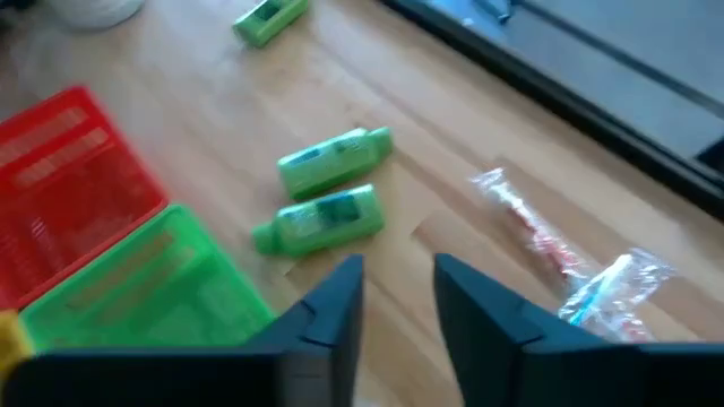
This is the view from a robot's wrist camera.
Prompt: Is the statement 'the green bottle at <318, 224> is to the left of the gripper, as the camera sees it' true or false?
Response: true

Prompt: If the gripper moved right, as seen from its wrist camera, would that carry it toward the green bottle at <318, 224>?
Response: no

